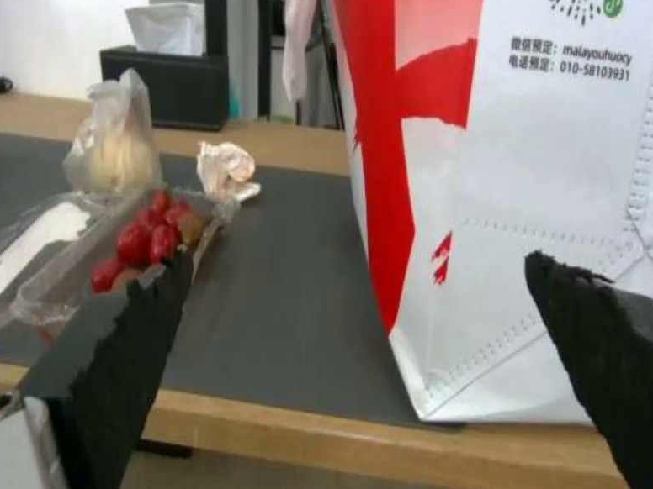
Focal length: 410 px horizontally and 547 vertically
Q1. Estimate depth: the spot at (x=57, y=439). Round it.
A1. 7 centimetres

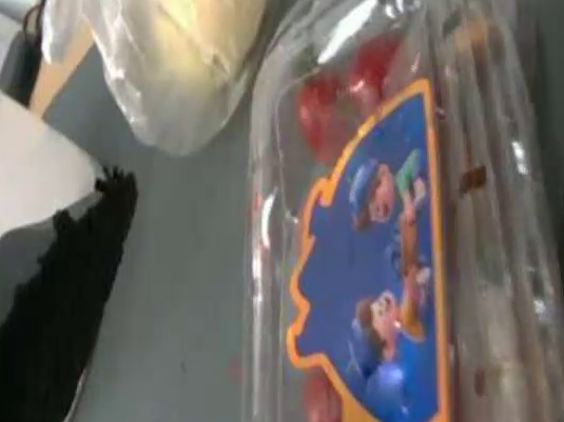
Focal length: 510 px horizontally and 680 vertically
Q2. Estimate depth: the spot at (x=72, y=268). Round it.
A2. 10 centimetres

